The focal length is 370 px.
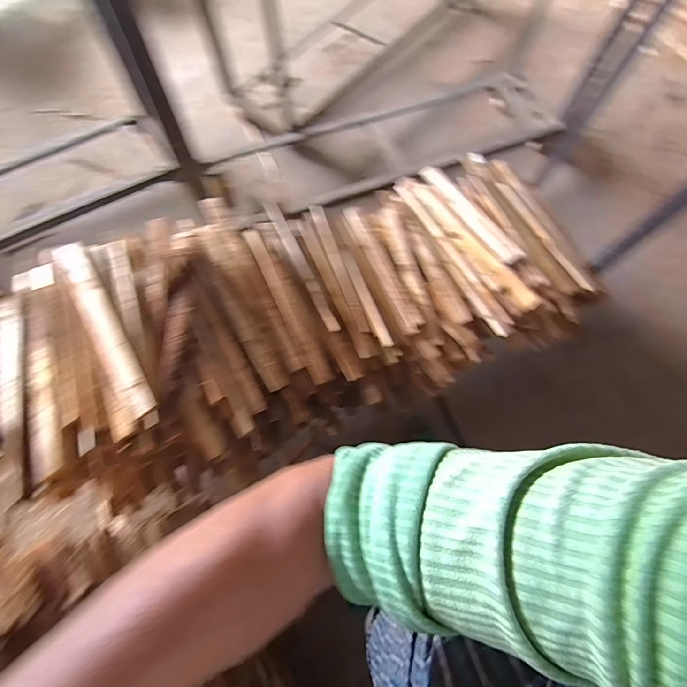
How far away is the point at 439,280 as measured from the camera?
1.178 meters

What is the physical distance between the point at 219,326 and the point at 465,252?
2.647ft

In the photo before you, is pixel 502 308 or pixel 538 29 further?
pixel 538 29

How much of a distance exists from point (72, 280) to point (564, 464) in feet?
3.356

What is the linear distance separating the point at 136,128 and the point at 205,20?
57.4 cm

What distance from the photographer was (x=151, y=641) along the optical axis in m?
0.149

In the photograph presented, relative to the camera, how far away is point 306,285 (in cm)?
107.3

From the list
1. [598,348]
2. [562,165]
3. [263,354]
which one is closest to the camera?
[263,354]

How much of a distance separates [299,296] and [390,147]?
114.2 centimetres

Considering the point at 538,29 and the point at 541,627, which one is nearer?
the point at 541,627

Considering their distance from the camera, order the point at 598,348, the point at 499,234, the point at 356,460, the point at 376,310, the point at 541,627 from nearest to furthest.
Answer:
1. the point at 541,627
2. the point at 356,460
3. the point at 376,310
4. the point at 499,234
5. the point at 598,348

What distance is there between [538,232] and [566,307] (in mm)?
302

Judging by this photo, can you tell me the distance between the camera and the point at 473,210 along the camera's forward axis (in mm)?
1286

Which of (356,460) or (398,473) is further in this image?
(356,460)

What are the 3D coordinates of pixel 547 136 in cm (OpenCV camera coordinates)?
(102.2, -103.6, 185.0)

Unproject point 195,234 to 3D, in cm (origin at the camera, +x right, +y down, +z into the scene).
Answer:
(-41.9, -31.0, 105.0)

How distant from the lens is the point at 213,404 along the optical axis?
826mm

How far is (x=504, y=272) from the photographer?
1163 millimetres

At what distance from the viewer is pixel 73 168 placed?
6.112ft

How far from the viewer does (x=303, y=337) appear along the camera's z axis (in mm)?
1005

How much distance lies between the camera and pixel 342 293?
1111 millimetres

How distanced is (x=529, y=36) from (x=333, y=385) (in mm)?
2253

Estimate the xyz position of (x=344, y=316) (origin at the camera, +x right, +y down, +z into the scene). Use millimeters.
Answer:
(2, -79, 1077)
